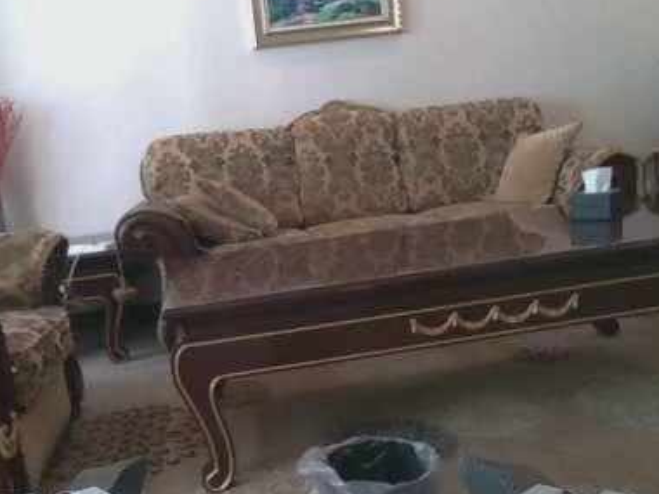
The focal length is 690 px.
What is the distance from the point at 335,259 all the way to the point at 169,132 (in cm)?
189.3

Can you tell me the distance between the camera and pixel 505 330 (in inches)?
71.16

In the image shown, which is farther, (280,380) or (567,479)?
(280,380)

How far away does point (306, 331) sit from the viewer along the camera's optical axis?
66.71 inches

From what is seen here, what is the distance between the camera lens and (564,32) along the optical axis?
392.6 cm

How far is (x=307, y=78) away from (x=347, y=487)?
2.87 m

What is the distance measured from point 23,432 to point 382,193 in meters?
2.27

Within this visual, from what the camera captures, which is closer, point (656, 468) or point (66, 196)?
point (656, 468)

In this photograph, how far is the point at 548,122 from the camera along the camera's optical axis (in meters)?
3.95

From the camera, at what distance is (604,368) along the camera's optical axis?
2326mm

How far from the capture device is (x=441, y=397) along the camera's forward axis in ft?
7.26

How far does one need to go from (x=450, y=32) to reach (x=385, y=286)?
8.227ft

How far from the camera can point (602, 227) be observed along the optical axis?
81.22 inches

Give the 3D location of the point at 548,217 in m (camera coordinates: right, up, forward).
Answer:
(0.735, 0.093, 2.405)

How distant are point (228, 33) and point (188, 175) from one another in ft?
2.67

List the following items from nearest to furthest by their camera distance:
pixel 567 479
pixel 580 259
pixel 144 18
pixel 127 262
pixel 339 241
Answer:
pixel 567 479 < pixel 580 259 < pixel 339 241 < pixel 127 262 < pixel 144 18

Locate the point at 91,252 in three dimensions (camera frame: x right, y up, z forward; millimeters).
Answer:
(-1000, -21, 2804)

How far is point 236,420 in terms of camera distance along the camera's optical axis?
2149 millimetres

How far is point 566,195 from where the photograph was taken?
121.22 inches

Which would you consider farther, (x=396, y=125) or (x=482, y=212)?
(x=396, y=125)

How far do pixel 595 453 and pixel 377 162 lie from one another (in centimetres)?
205.5

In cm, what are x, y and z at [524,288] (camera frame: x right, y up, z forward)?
(49.4, -11.0, 179.4)

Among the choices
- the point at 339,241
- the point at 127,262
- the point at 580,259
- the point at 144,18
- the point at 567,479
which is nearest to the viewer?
the point at 567,479
